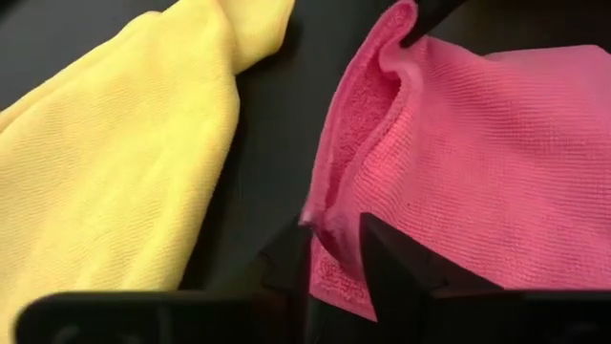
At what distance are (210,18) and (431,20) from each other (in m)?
0.148

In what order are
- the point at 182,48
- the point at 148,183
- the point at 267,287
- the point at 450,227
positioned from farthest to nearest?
1. the point at 182,48
2. the point at 148,183
3. the point at 450,227
4. the point at 267,287

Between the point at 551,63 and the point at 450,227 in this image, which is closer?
the point at 450,227

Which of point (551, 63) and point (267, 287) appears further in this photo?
point (551, 63)

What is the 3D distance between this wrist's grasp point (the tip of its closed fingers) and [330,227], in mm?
7

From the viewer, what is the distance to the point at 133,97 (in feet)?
0.651

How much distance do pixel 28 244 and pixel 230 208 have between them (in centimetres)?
10.8

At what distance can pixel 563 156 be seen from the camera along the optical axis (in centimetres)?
14.4

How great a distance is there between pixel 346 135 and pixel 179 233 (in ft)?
0.298

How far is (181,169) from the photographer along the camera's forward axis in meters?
0.168

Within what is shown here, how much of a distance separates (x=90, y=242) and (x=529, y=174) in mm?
220

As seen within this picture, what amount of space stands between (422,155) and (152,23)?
217 mm

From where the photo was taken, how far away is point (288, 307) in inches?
2.26

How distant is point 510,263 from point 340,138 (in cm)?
8.9

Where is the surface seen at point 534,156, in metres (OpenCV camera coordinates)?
(0.110, -0.009, 0.149)

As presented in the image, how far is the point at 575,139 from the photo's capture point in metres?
0.143

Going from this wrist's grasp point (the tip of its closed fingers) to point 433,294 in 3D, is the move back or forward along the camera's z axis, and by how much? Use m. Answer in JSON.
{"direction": "back", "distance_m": 0.053}

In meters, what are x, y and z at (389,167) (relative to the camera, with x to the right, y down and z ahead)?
(0.033, -0.003, 0.126)

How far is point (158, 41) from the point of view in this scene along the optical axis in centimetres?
21.7

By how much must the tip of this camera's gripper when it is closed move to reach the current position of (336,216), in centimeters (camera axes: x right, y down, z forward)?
(0.1, -0.3, 0.8)

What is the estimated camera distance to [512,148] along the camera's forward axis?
152 mm

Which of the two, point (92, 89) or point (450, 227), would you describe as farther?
point (92, 89)

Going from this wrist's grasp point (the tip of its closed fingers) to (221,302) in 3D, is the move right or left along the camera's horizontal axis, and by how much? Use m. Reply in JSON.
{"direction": "left", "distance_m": 0.020}

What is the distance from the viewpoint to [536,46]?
203 mm

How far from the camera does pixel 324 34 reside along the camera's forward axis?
0.759 ft

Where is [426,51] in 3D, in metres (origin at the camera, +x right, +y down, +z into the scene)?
(0.065, -0.068, 0.169)

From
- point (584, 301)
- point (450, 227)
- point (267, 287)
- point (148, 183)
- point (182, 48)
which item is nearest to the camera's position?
point (584, 301)
